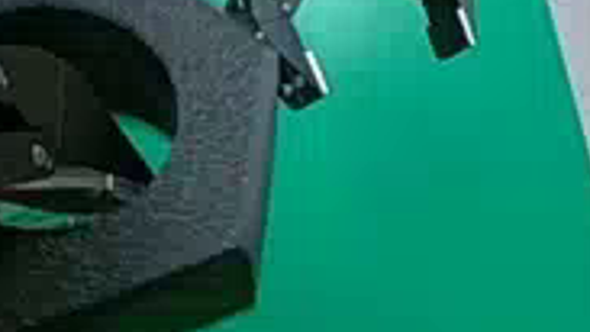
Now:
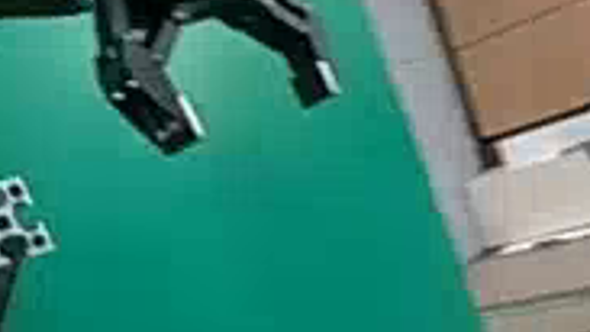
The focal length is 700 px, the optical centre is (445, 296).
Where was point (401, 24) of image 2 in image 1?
out of view
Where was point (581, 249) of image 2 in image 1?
out of view
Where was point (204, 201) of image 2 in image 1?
[348, 140]
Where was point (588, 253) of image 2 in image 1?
out of view
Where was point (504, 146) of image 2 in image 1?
out of view
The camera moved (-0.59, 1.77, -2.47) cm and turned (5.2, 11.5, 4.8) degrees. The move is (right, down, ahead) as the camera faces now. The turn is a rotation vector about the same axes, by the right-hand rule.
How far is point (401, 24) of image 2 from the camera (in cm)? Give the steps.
Same point in image 1: out of view, so can't triangulate
Estimated depth ≈ 288.6 cm
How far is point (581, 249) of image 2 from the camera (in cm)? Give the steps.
Same point in image 1: out of view, so can't triangulate
Estimated depth ≈ 245.5 cm
